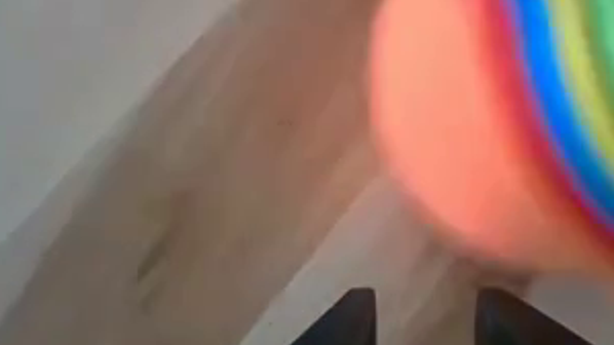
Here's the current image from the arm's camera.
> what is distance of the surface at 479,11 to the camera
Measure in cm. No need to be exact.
Roughly 8 cm.
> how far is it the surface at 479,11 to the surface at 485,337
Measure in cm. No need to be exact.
Roughly 5 cm.
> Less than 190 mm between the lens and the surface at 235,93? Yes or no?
Yes.
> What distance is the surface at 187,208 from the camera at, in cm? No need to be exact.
Roughly 13 cm.
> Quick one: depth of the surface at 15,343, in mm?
Roughly 118 mm.
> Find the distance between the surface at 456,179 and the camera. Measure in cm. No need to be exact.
Roughly 11 cm.
